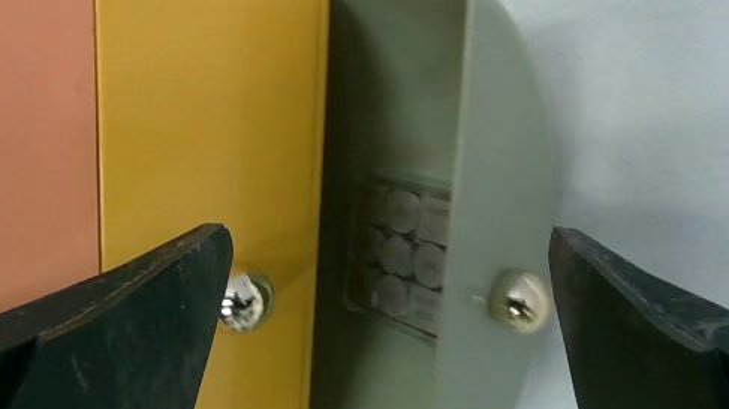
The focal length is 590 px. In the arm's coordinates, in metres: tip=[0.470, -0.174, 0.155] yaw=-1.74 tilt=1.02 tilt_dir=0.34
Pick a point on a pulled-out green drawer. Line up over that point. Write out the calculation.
Pulled-out green drawer: pixel (502, 153)
Where the gripper would land: (500, 219)
Gap right in the image ≈ -0.001 m
Gap up in the image ≈ 0.022 m
Image right, in the arm's axes = (cos(yaw), sin(yaw)) = (cos(-1.74), sin(-1.74)) = (-0.168, -0.986)
Image up, in the arm's axes = (-sin(yaw), cos(yaw)) = (0.986, -0.168)
Move = gap right * image right + gap up * image up = -0.001 * (-0.168, -0.986) + 0.022 * (0.986, -0.168) = (0.022, -0.003) m
New position = tip + move = (0.470, -0.174) + (0.022, -0.003) = (0.492, -0.177) m
Distance to move = sqrt(0.022^2 + (-0.003)^2) = 0.022 m
Lined up already (within 0.02 m)? 0.022 >= 0.02, so no
